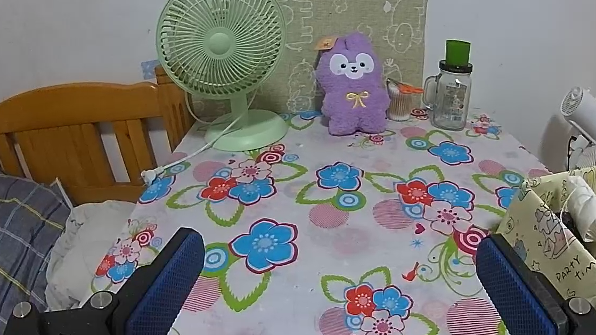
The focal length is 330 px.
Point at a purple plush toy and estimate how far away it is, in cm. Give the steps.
Location: (356, 100)
Edge pixels: (322, 89), (382, 80)
Size in the image = √((382 - 322)² + (89 - 80)²) = 61 px
Physical size ≈ 12.4 cm
Distance = focal length × physical size / size in the image = 330 × 12.4 / 61 = 67.1 cm
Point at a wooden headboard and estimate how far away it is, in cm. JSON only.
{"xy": [57, 109], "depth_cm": 64.2}
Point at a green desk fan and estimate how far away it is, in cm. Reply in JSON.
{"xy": [220, 30], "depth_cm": 46.0}
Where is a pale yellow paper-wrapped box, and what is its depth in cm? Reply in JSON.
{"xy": [537, 235], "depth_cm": 27.6}
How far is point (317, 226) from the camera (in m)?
0.407
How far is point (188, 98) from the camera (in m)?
0.702
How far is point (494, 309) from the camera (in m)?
0.275
